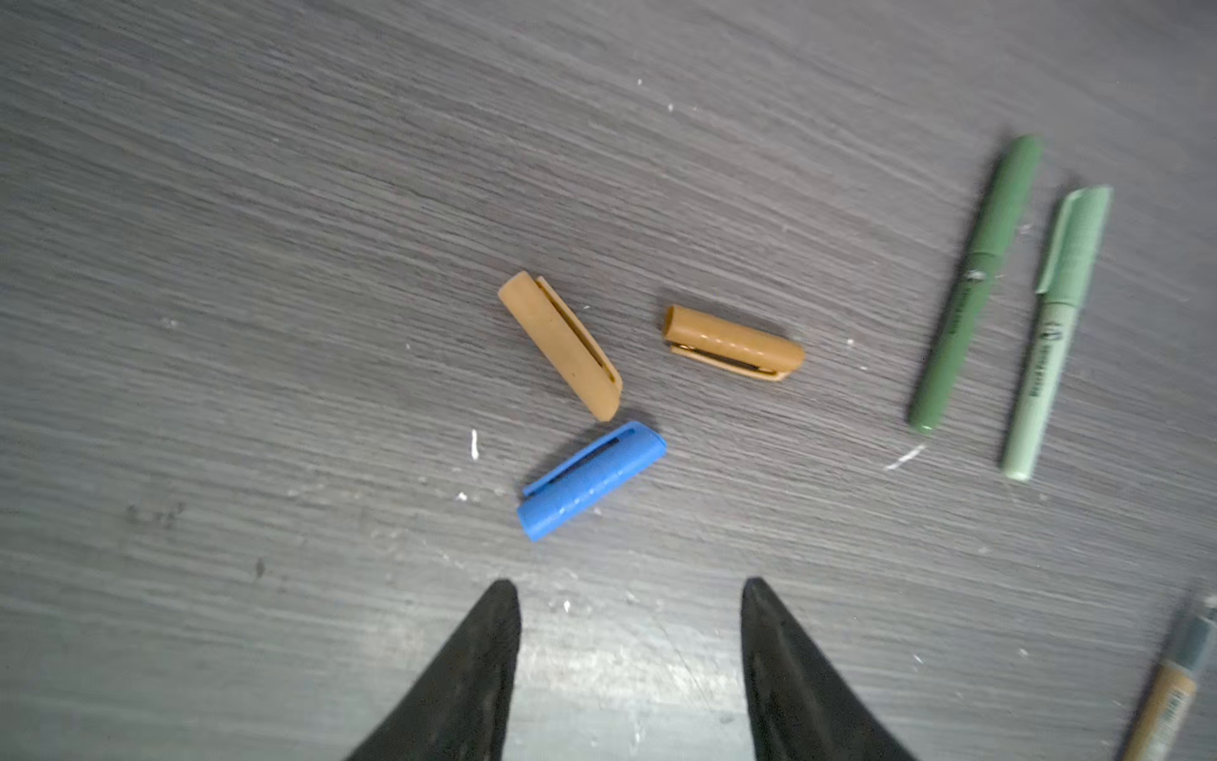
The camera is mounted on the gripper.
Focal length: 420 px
In a left-right mirrored copy of this photo, which side shows the dark green pen at (1016, 172), right or left? Left.
Wiping the photo from its right edge toward its left edge, which gets reached sooner, the tan cap at (724, 344) or the dark green pen at (1016, 172)? The dark green pen.
Sliding the pale green pen at (1071, 260) straight sideways in the image until it meets the blue pen cap at (623, 453), which direction would it travel: right or left? Left.
Should the camera swing right or left to carry the pale green pen at (1071, 260) away from the centre of the view? Left.
